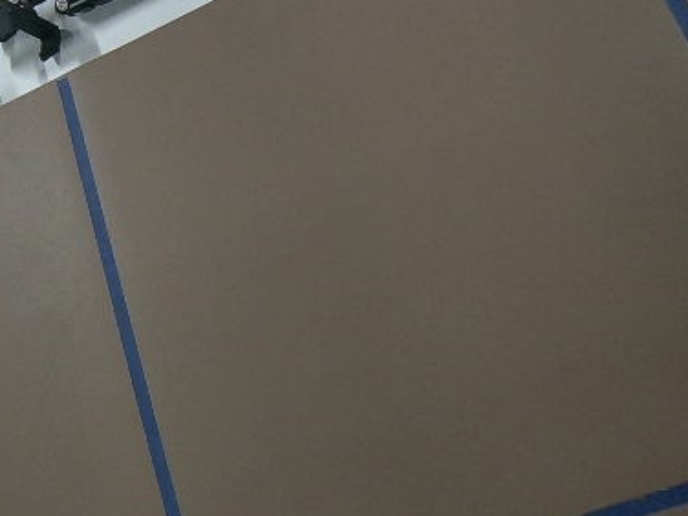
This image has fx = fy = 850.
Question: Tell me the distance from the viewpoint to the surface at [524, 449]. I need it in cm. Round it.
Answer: About 50 centimetres.

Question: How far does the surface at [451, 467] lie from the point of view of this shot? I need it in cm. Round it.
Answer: Close to 51 centimetres.

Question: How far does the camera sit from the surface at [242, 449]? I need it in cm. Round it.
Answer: 54 centimetres or so.

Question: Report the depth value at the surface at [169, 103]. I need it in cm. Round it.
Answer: Roughly 59 centimetres from the viewpoint.

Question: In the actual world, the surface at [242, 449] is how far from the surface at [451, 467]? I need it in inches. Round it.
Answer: Around 5 inches.

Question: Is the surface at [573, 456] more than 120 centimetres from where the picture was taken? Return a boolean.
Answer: False

